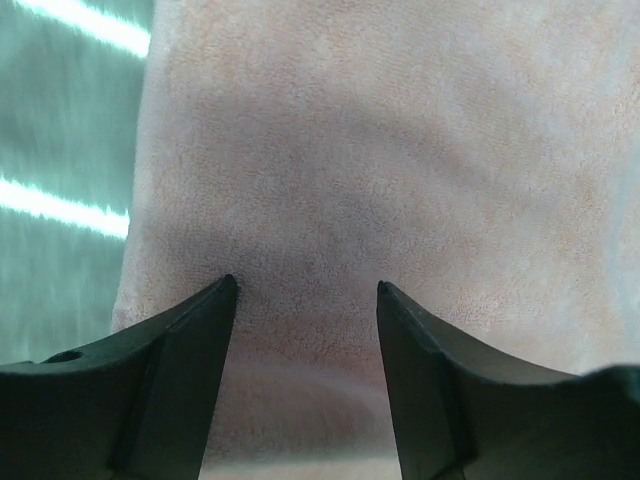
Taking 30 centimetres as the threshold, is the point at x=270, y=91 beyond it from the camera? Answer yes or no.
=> no
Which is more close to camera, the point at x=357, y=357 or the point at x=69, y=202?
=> point at x=69, y=202
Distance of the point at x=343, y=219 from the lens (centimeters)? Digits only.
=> 15.3
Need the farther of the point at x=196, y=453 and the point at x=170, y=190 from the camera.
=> point at x=170, y=190
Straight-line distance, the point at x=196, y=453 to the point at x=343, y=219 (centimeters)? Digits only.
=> 9.2
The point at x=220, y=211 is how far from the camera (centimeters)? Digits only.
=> 13.8
